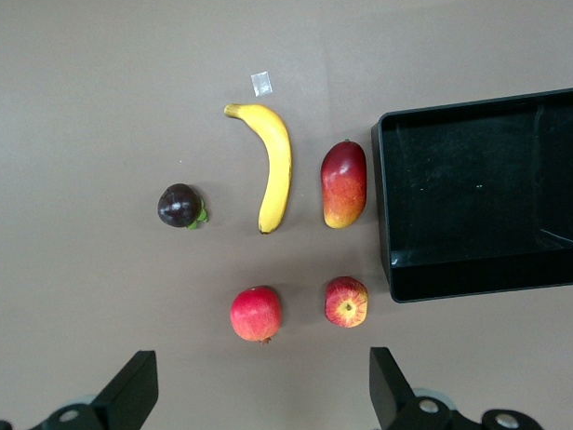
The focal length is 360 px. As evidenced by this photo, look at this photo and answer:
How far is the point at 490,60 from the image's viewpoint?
1.617ft

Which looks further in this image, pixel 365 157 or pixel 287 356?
pixel 287 356

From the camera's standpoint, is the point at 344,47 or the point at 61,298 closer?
the point at 344,47

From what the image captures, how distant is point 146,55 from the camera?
1.669ft

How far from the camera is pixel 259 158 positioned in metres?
0.533

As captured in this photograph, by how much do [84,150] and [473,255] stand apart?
2.007ft

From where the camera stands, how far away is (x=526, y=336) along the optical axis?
572 millimetres

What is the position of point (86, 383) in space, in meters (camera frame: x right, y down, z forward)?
(-0.350, 0.297, 0.625)

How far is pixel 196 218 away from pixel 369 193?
10.11 inches

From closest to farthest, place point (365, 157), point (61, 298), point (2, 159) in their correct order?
point (365, 157)
point (2, 159)
point (61, 298)

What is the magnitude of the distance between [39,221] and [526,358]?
816 mm

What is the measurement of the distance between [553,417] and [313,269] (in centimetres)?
48.5

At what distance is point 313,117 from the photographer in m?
0.518

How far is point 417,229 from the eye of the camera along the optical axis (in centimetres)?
54.3

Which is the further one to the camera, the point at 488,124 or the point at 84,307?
the point at 84,307

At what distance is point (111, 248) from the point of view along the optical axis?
570 mm

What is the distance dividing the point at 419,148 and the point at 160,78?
38.5cm

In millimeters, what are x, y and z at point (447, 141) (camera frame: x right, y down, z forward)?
(232, -106, 515)

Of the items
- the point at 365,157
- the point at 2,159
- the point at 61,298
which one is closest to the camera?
the point at 365,157

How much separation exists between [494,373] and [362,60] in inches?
21.37

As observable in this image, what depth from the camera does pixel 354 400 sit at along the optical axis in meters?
0.611

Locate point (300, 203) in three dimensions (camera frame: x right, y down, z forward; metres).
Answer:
(0.022, -0.017, 0.544)

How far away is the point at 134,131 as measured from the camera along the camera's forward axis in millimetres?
531
